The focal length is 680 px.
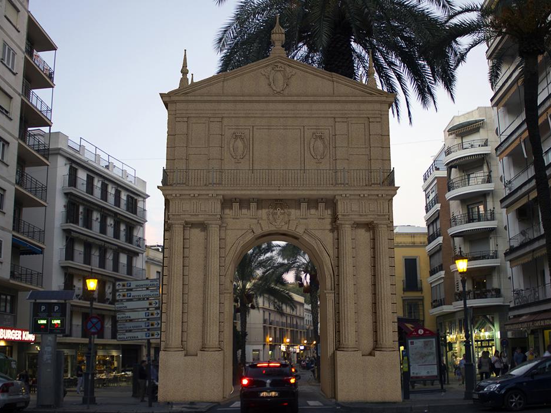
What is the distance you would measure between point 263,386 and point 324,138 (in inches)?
372

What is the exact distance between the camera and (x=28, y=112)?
40.4m

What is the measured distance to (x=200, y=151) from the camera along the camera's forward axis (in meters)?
23.8

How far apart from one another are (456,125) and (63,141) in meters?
29.3

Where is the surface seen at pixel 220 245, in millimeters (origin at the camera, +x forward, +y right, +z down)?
(23162, -1860, 1331)

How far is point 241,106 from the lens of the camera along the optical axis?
24.1 metres

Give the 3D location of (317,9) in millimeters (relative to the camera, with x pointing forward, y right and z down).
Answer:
(25335, 1560, -7320)

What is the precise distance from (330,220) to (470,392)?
7100 mm

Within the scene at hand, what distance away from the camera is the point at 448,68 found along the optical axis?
27.3m

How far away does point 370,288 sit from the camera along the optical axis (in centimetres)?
2260

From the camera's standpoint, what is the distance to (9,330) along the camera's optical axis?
37.0 metres

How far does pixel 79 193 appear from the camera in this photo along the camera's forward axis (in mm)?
51143

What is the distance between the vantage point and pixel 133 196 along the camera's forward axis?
60576 mm

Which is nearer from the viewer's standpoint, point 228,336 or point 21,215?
point 228,336

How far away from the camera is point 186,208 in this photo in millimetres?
22884

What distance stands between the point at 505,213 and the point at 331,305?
27.8 metres

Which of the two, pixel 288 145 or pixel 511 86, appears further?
pixel 511 86

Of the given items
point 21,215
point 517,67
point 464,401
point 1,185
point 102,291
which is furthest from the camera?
point 102,291

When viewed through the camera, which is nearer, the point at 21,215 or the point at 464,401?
the point at 464,401

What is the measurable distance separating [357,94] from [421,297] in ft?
126

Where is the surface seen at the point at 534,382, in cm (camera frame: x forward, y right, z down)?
(1801, 687, 467)

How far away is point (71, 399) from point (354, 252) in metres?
13.0

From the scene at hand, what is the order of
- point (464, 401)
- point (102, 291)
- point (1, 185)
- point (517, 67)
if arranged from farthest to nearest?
point (102, 291) → point (1, 185) → point (517, 67) → point (464, 401)
